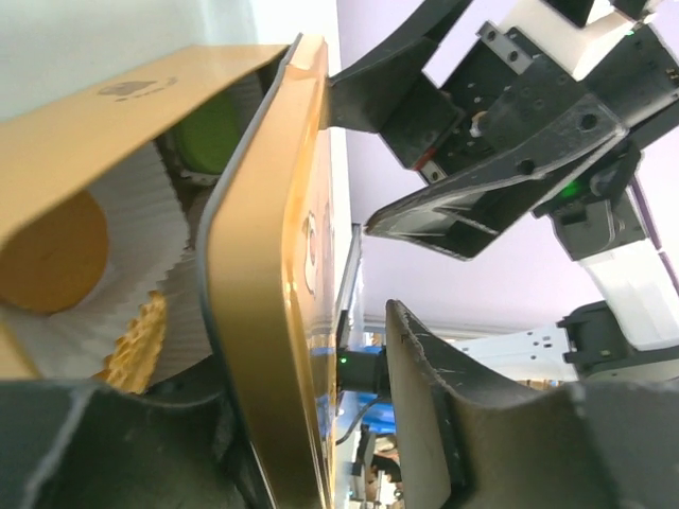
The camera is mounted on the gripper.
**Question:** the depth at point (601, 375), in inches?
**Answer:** 18.2 inches.

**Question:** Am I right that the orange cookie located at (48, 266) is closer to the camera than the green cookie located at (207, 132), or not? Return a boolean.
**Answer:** True

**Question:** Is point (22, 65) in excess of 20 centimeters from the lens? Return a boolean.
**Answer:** False

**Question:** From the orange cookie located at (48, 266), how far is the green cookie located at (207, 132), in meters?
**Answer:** 0.105 meters.

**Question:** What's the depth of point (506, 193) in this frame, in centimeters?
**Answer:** 22.8 centimeters.

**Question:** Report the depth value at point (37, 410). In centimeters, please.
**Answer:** 3.3 centimeters.

